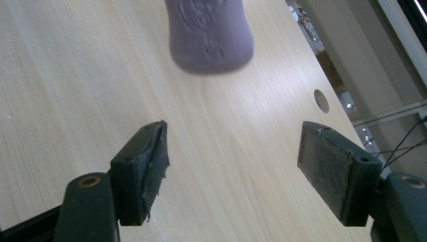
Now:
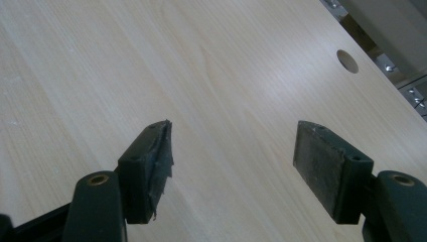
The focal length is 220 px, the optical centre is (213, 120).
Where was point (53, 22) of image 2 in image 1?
[63, 16]
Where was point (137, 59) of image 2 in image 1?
[140, 69]
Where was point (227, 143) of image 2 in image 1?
[210, 164]
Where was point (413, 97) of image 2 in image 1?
[364, 134]
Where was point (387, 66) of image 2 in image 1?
[348, 103]
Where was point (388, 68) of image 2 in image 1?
[349, 105]
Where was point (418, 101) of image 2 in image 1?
[368, 139]
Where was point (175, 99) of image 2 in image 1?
[170, 114]
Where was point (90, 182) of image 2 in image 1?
on the gripper
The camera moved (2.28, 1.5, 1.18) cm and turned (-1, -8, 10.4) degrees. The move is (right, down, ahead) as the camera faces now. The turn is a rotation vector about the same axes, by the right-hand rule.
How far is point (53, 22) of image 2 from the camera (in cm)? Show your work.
Match in image 1: (63, 16)
Lens distortion: small
Without the rotation = (63, 16) rotated by (1, 8, -10.4) degrees = (89, 44)
Disparity in x = 89 - 53 = 36 px
Pixels from centre = 89 - 213 = -124 px
Depth = (focal length * move right - pixels from centre * move ahead) / disparity = (220 * 2.28 - (-124) * 1.18) / 36 = (501.6 - (-146.32)) / 36 = 647.92 / 36 = 18.0 cm
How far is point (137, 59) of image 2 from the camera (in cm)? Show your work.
Match in image 1: (140, 69)
Lens distortion: small
Without the rotation = (140, 69) rotated by (1, 8, -10.4) degrees = (164, 78)
Disparity in x = 164 - 137 = 27 px
Pixels from centre = 164 - 213 = -49 px
Depth = (focal length * move right - pixels from centre * move ahead) / disparity = (220 * 2.28 - (-49) * 1.18) / 27 = (501.6 - (-57.82)) / 27 = 559.42 / 27 = 20.7 cm
